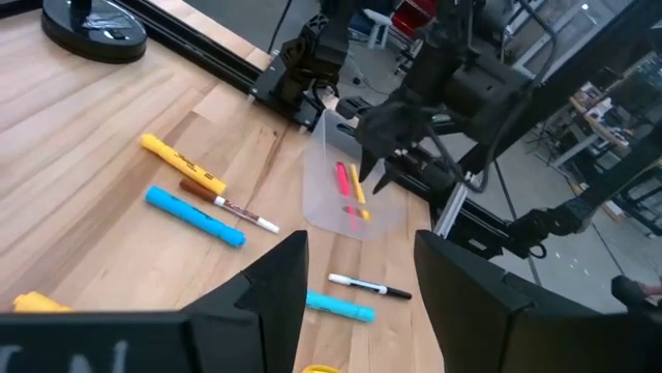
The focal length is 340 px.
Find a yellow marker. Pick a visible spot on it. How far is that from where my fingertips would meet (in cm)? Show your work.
Where the fingertips would meet: at (364, 248), depth ≈ 11.0 cm
Yellow marker: at (152, 144), depth ≈ 41.6 cm
Ahead = object depth - fingertip depth = 41.6 - 11.0 = 30.6 cm
Right of the fingertips ≈ -23.7 cm
Down from the fingertips ≈ -7.5 cm
Straight-line distance = √(ahead² + right² + down²) = √(30.6² + (-23.7)² + (-7.5)²) = 39.4 cm
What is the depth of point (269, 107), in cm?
60.8
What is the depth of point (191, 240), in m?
0.379
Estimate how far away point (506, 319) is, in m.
0.060
